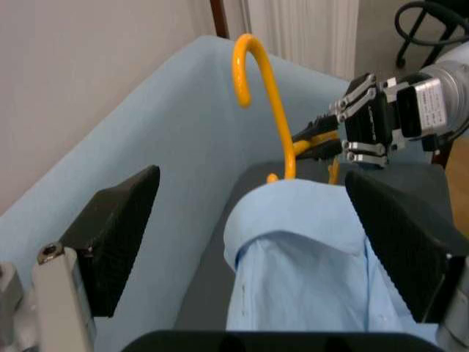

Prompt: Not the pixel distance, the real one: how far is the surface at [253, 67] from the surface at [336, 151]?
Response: 49 centimetres or so.

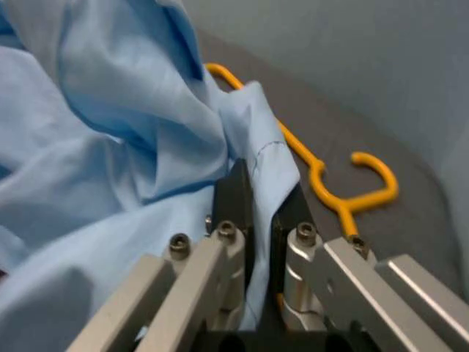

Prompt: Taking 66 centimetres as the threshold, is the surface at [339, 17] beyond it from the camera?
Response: no

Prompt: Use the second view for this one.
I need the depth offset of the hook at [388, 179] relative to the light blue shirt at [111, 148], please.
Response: Around 12 centimetres, I think.

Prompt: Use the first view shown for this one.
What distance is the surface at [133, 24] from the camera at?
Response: Looks like 64 centimetres.

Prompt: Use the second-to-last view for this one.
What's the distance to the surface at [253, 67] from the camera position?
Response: The depth is 73 centimetres.

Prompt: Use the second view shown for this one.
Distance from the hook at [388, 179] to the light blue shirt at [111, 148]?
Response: Around 29 centimetres.

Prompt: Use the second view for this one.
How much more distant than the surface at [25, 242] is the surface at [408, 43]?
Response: 25 centimetres farther.

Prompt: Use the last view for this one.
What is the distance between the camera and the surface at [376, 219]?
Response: It's roughly 24 centimetres from the lens.

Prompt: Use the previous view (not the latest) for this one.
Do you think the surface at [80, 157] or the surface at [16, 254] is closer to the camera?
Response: The surface at [16, 254] is in front.

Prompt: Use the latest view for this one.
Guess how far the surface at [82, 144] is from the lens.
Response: Roughly 15 centimetres.

